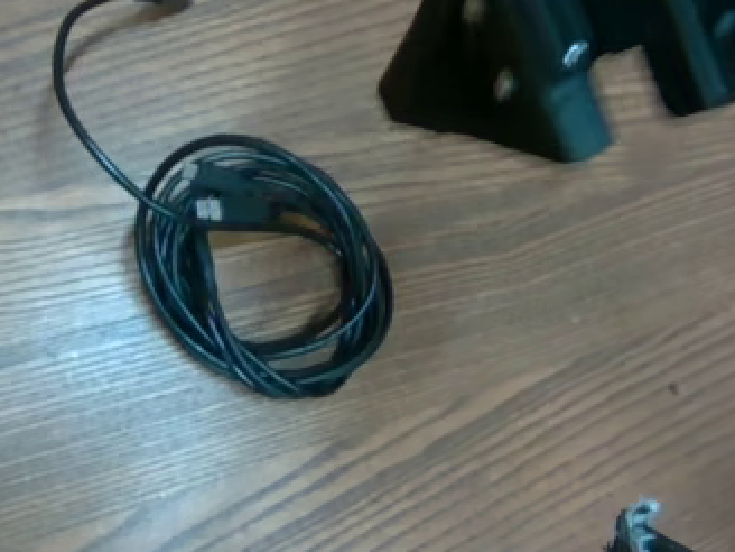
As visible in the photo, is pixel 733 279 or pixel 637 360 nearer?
pixel 637 360

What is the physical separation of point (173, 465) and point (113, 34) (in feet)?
0.765

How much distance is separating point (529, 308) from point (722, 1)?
28.5 centimetres

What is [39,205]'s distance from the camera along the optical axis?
35.0cm

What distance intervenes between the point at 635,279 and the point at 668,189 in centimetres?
7.1

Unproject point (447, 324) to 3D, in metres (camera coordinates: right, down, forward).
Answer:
(0.043, 0.027, 0.419)

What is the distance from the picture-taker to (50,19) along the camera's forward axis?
1.233 ft

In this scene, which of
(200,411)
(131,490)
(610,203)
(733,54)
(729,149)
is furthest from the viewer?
(729,149)

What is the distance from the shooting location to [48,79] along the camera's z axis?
367 millimetres

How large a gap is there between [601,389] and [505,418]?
0.067m

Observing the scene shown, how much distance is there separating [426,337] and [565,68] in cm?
25.1

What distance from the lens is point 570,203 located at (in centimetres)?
47.1

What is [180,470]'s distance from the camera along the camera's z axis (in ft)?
1.133

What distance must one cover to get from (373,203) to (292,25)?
0.116m

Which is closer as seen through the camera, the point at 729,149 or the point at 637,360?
the point at 637,360

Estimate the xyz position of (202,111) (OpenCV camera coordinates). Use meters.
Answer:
(-0.091, -0.091, 0.396)

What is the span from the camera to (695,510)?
45.1 cm

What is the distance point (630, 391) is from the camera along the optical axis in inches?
17.88

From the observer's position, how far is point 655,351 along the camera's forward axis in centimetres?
46.8

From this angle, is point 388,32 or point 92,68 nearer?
point 92,68

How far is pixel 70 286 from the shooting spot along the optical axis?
0.346 meters

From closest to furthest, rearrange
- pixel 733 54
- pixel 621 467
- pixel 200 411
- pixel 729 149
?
pixel 733 54 < pixel 200 411 < pixel 621 467 < pixel 729 149

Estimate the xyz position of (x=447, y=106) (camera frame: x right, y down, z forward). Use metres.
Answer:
(0.022, -0.050, 0.222)
